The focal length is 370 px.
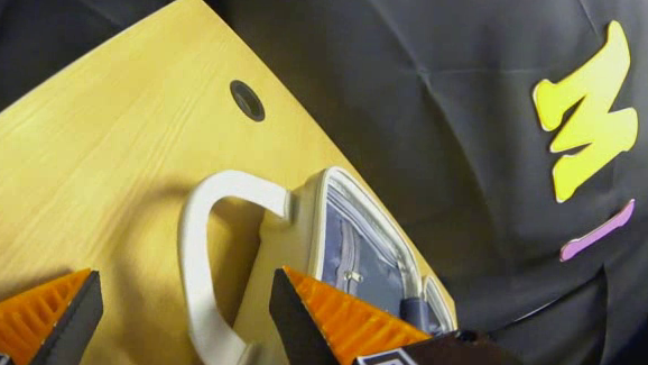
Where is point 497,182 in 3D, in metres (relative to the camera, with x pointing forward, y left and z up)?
(0.638, -0.344, -0.015)

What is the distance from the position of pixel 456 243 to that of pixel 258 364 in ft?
2.349

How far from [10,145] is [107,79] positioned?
0.086m

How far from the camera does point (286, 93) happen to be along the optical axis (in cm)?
46.2

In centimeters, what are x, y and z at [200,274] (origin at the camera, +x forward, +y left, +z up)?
(12.5, 4.4, -4.1)

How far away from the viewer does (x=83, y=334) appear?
9.1cm

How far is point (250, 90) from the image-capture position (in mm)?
354

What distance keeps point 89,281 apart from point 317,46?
1.390ft

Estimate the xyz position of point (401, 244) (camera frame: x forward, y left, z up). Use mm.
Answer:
(344, -80, -69)

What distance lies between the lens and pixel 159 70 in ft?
0.726

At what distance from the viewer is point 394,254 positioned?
34.3 cm

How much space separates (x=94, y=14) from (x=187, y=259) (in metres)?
0.443

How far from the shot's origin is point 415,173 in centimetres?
61.0

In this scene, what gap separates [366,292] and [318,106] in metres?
0.325

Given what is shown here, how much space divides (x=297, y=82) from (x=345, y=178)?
0.261 metres

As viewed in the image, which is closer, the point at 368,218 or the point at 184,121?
the point at 184,121

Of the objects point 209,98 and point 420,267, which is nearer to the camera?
point 209,98

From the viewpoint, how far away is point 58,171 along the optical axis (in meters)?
0.120

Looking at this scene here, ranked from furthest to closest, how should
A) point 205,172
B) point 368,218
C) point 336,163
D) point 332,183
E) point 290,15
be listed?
point 336,163, point 290,15, point 368,218, point 332,183, point 205,172

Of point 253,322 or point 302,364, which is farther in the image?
point 253,322

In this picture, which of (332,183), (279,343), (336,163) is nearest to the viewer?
(279,343)

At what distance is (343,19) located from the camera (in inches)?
16.31

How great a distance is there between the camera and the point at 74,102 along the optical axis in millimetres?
140
